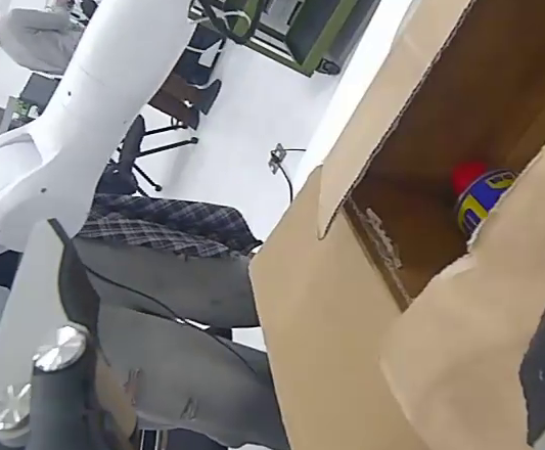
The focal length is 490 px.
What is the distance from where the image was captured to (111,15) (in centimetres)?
42.0

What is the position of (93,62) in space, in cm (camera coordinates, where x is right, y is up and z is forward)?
(-15.9, 14.2, 43.7)

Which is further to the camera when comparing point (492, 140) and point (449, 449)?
point (492, 140)

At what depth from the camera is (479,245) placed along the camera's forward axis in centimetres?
17.4

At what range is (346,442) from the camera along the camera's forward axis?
0.901 feet

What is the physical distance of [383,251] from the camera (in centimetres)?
30.6

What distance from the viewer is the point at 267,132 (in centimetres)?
237.6

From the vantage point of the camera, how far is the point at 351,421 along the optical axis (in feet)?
0.906

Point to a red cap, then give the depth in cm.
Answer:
(469, 176), 38.9 cm

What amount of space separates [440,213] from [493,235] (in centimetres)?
23.7

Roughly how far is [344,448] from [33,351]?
0.226m

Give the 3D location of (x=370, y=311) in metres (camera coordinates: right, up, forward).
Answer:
(0.057, -0.052, 0.287)

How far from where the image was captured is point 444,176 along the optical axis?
0.402m

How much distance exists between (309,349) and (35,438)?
265 millimetres

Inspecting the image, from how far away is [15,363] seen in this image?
9.1 centimetres

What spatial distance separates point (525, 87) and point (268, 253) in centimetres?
24.9
